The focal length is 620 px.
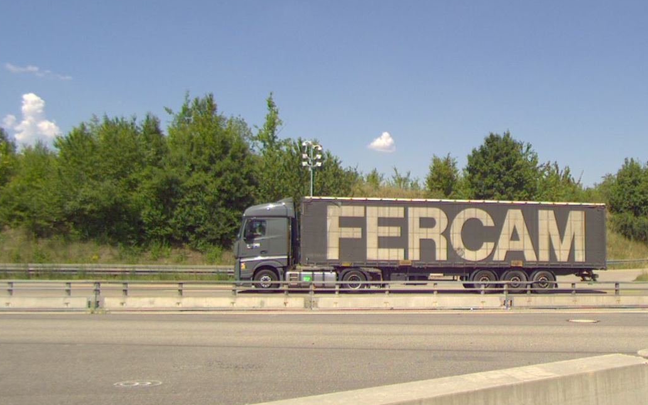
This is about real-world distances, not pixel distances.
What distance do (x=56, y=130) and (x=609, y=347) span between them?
143 ft

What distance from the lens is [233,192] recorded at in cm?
4081

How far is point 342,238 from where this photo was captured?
26.5 metres

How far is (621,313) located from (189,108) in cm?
3541

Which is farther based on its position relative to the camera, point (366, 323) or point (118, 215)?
point (118, 215)

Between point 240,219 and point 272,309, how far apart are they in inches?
969

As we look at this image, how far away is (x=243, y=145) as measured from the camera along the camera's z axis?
42.5 meters

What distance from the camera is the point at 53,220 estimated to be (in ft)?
139

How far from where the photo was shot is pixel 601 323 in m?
12.1

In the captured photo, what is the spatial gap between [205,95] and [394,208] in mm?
22654

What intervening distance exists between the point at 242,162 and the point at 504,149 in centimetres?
2187

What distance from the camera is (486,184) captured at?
4932 centimetres

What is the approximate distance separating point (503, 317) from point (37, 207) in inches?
1389

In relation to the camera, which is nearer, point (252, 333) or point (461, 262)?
point (252, 333)

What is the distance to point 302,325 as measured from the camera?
12.2m

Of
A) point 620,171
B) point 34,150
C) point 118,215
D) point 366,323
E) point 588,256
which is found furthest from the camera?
point 620,171

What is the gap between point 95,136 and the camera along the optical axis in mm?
42499

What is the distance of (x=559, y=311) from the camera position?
15.0 meters

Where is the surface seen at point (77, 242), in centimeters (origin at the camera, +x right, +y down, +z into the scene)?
(-1476, 242, 4035)

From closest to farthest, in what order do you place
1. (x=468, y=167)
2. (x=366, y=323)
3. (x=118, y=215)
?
(x=366, y=323)
(x=118, y=215)
(x=468, y=167)

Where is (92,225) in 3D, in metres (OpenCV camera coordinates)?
(-14.10, 1.43, 41.00)

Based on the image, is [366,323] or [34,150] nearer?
[366,323]

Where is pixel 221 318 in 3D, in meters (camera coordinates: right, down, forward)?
(-2.18, 2.45, 13.89)
